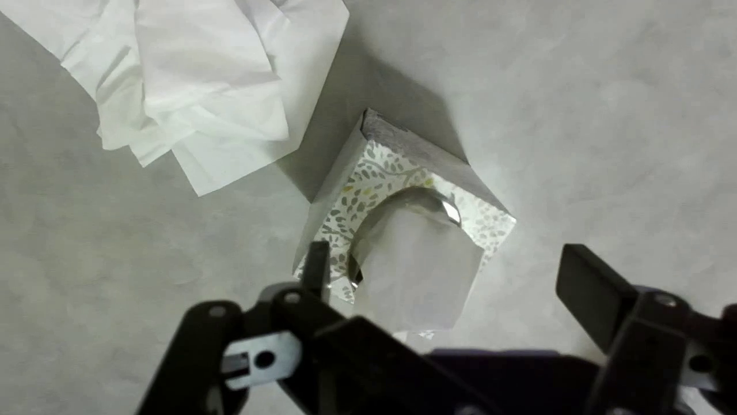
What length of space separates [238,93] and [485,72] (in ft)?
0.679

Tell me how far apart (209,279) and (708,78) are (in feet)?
1.652

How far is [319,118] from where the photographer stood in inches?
15.03

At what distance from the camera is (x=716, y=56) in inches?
14.07

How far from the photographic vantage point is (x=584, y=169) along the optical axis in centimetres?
39.6

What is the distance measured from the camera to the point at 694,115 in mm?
376

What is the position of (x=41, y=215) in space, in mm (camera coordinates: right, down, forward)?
(-327, 6, 423)

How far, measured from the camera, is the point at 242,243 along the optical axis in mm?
432

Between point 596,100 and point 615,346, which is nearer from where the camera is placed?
point 615,346

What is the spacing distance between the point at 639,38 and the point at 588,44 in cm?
4.2

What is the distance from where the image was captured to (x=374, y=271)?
24.8cm

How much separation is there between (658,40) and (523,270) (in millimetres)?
236

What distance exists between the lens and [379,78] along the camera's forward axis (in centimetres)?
36.8

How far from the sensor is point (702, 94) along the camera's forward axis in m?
0.369

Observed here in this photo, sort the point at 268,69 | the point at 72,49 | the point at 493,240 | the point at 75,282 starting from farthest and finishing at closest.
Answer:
1. the point at 75,282
2. the point at 72,49
3. the point at 268,69
4. the point at 493,240

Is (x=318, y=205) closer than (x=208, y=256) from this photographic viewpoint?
Yes

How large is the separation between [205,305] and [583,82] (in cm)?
37.0

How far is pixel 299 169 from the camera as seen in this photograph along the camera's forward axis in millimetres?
401

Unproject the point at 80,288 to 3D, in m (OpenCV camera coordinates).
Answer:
(-0.309, 0.085, 0.454)

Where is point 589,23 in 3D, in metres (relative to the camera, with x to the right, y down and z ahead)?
(0.182, -0.154, 0.349)

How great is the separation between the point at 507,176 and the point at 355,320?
33.5cm

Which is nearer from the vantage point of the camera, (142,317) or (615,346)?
(615,346)

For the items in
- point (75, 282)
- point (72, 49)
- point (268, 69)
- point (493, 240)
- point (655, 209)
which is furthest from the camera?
point (75, 282)
